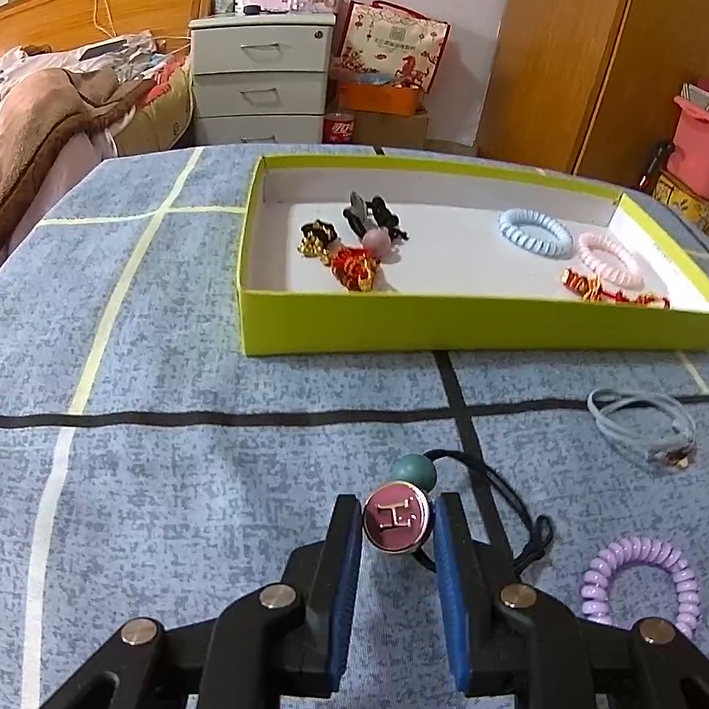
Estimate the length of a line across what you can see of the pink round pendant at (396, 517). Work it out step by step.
True size ≈ 2.0 cm
Endpoints: (396, 481), (396, 553)
Apparent size = 553 − 481 = 72 px
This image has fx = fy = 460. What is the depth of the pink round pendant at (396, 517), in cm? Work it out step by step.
Distance = focal length × true size ÷ apparent size = 460 × 2.0 ÷ 72 = 12.8 cm
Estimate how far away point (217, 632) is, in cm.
6.3
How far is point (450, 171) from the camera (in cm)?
28.5
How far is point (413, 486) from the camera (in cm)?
12.5
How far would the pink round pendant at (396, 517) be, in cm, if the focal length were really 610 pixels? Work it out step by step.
Distance = focal length × true size ÷ apparent size = 610 × 2.0 ÷ 72 = 16.9 cm
